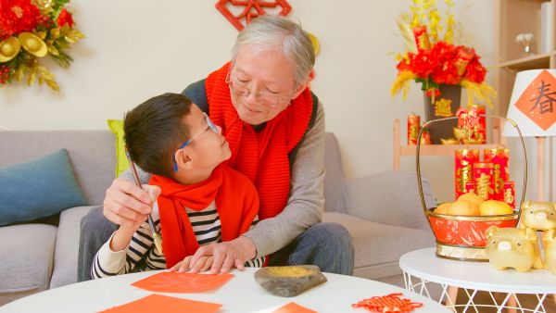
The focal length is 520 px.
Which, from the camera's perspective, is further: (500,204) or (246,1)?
(246,1)

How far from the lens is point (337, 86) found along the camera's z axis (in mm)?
3012

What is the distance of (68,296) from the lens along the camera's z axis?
2.85ft

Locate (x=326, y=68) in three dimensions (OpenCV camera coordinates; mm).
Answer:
(281, -511, 2986)

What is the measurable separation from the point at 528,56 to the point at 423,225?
1.51 m

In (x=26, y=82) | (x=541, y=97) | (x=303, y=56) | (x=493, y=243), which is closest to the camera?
(x=493, y=243)

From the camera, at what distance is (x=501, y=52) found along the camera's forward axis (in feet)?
10.5

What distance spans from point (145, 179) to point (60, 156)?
1064 millimetres

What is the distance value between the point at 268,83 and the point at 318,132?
1.12 ft

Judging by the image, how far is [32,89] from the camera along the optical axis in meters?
2.46

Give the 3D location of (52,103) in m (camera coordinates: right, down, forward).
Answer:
(-1.09, -0.26, 2.50)

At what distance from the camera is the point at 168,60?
106 inches

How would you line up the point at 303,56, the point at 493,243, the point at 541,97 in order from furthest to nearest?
the point at 541,97
the point at 303,56
the point at 493,243

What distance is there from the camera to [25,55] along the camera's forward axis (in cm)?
236

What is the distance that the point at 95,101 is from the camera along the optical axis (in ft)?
8.43

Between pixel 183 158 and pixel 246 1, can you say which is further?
pixel 246 1

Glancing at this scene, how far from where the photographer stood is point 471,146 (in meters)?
2.71

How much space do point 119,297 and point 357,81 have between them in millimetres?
2409

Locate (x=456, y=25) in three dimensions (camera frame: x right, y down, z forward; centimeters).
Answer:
(110, -81, 320)

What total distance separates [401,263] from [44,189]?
1533 mm

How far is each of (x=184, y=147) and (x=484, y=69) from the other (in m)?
1.94

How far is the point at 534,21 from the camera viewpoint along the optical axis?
10.6 feet

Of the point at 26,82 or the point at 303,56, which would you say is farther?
the point at 26,82
